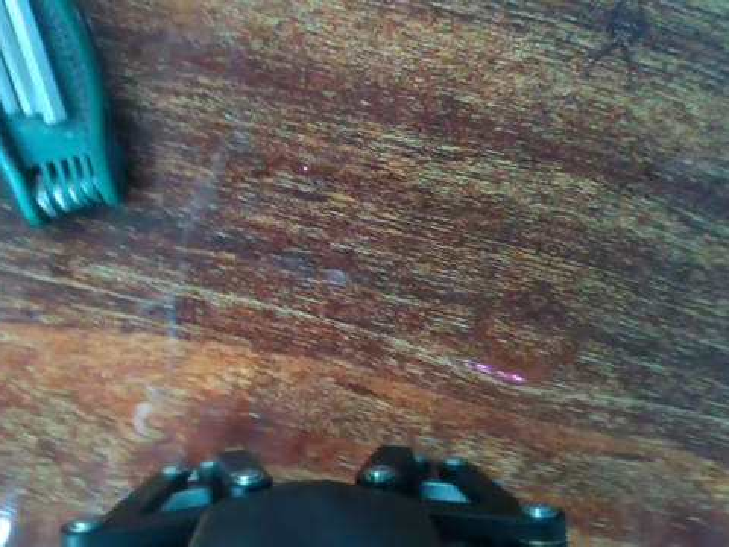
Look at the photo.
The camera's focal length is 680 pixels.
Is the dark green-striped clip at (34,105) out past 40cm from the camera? No.
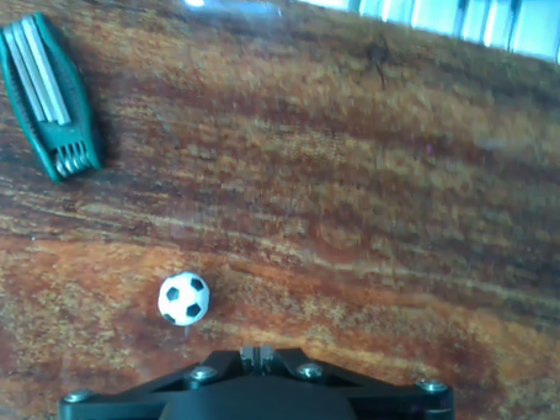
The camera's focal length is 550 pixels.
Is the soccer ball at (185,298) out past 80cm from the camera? No.
